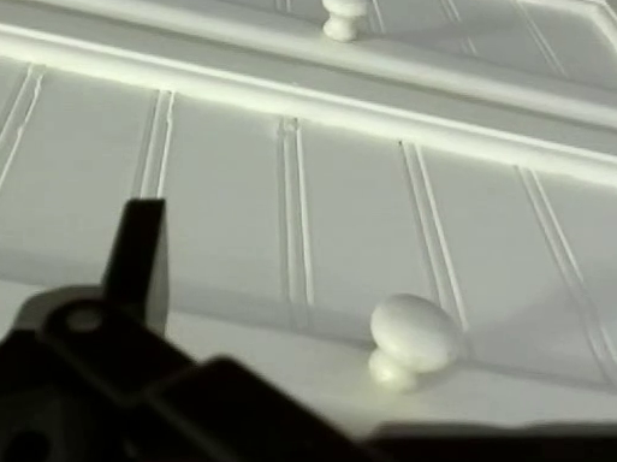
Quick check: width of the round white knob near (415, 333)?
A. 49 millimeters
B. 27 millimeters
B.
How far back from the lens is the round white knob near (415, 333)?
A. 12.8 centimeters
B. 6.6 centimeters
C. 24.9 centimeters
C.
